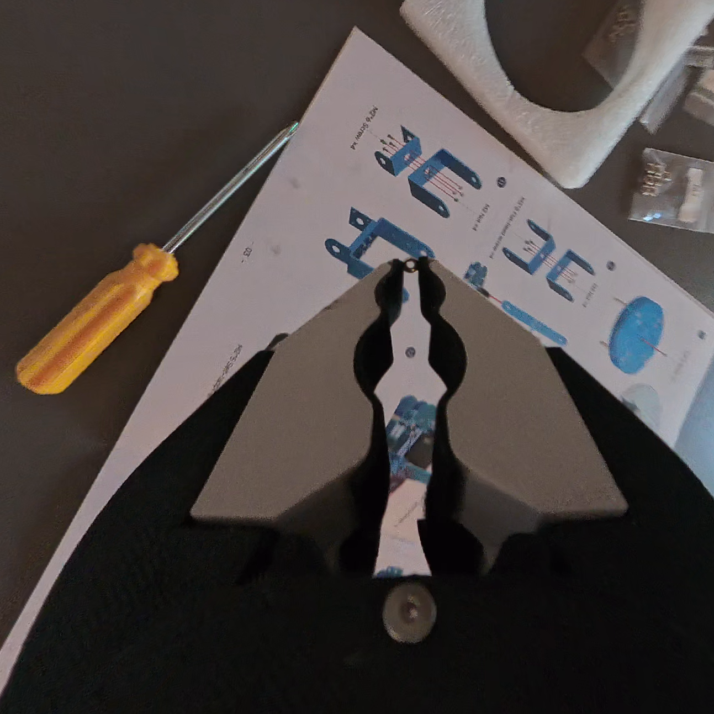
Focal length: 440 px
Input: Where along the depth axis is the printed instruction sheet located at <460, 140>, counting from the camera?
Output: I'd estimate 7.7 in.
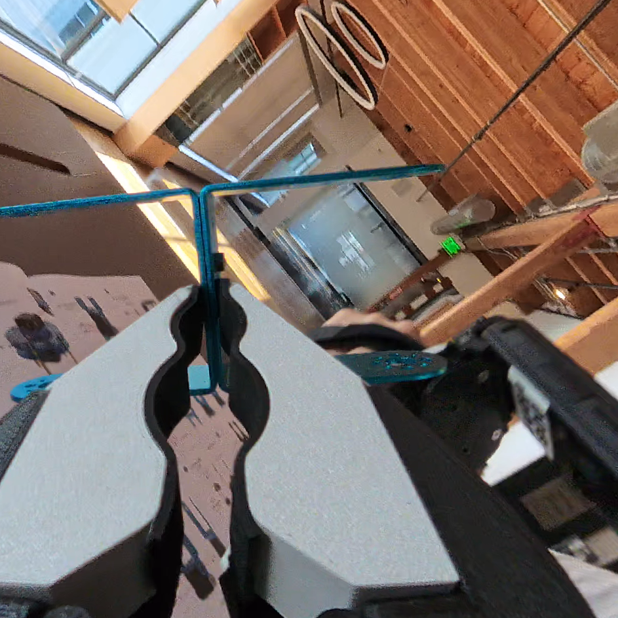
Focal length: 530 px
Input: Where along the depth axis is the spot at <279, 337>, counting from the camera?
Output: I'd estimate 4.3 in.
